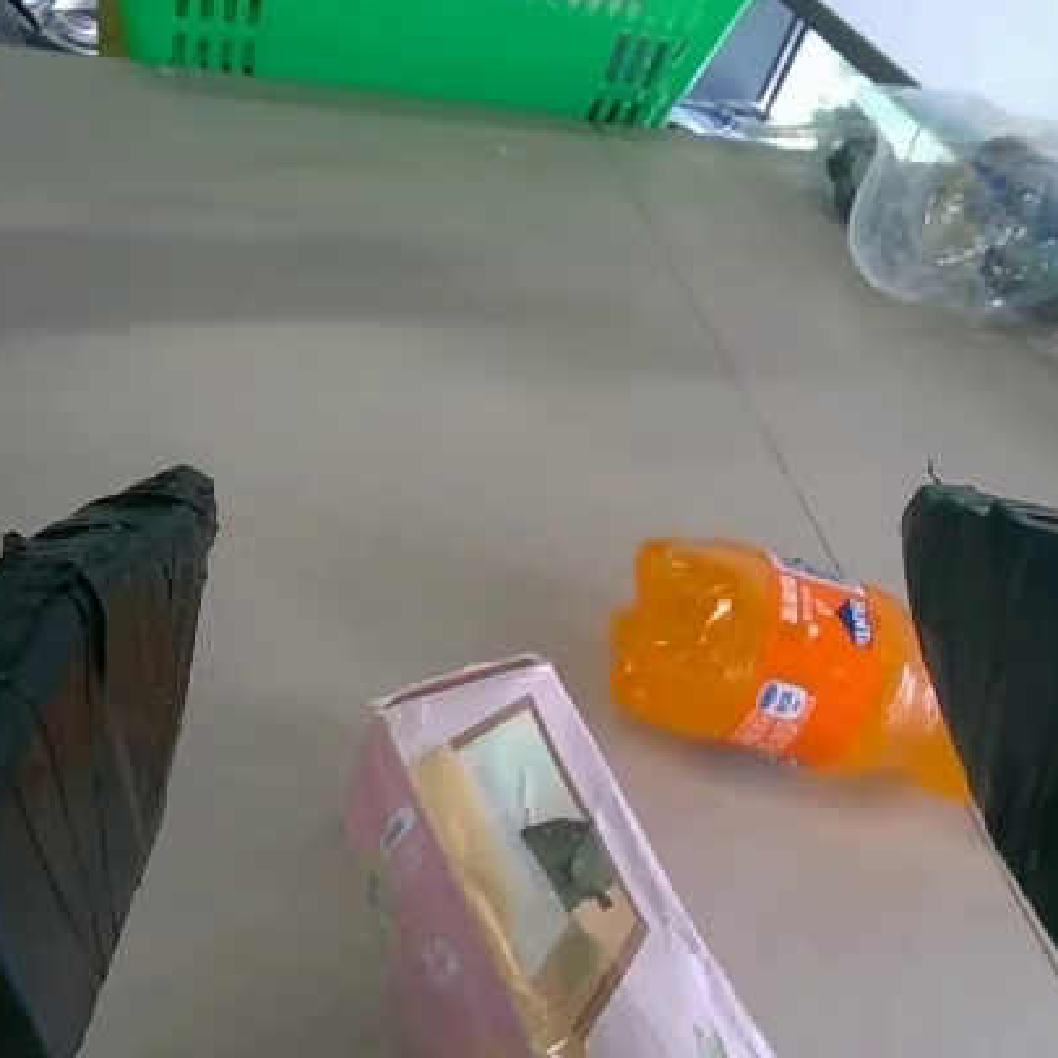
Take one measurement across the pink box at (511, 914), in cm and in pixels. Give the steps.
True span: about 6.9 cm
Endpoints: (396, 980), (645, 839)
Apparent span = sqrt((645 - 396)^2 + (980 - 839)^2) = 286 px
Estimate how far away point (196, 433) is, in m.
0.37
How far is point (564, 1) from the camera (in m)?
0.59
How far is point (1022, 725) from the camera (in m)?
0.08
